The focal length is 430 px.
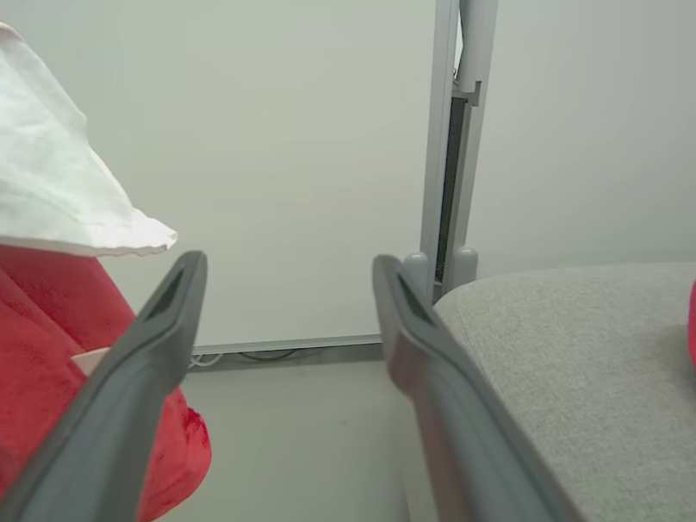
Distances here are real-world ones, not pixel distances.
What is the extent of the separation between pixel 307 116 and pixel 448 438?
22.07 inches

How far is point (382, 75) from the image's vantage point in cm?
56.2

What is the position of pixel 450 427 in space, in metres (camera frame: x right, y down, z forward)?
(0.015, 0.024, 0.064)

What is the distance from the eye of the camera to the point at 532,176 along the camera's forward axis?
0.667 m

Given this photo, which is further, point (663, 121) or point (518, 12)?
point (663, 121)

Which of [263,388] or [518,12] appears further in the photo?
[263,388]

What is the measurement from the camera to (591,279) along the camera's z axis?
1.387 feet

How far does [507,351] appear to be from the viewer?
1.132ft

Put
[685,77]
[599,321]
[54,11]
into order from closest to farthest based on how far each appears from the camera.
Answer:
[599,321]
[54,11]
[685,77]

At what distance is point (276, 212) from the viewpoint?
634mm

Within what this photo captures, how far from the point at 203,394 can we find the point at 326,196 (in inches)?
16.64

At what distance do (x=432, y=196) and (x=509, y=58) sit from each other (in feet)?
0.691

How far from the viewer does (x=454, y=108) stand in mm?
603

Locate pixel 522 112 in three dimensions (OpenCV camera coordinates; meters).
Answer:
(0.244, -0.210, 0.616)

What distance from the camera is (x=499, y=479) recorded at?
58 mm

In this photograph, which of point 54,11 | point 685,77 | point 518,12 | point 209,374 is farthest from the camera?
point 209,374

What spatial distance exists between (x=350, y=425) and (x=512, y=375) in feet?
1.412

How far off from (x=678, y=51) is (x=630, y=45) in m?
0.072

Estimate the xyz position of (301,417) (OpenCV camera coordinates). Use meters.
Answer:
(-0.078, 0.261, 0.708)

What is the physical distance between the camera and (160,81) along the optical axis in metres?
0.522

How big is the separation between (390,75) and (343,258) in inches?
11.12

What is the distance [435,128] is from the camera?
60.9cm

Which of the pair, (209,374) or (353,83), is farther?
(209,374)
